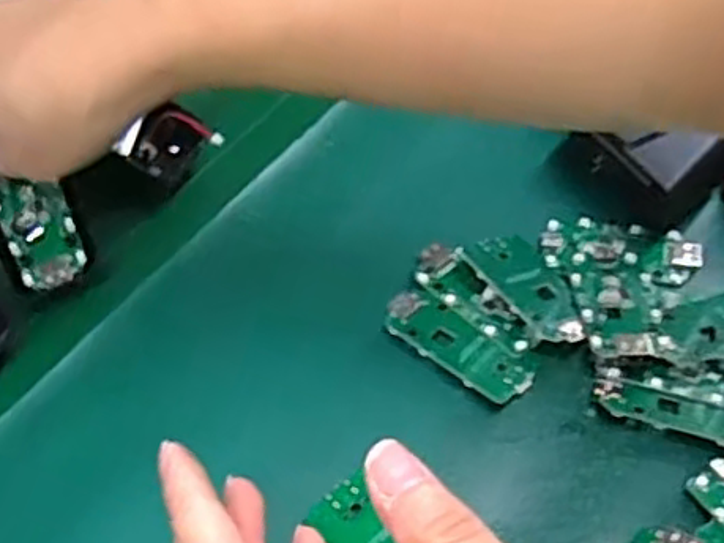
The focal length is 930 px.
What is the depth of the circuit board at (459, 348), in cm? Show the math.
Edge pixels: (394, 299), (527, 392)
Actual size ≈ 6.6 cm
Size in pixels = √((527 − 394)² + (392 − 299)²) = 162 px
Depth = focal length × actual size / size in pixels = 930 × 6.6 / 162 = 37.9 cm
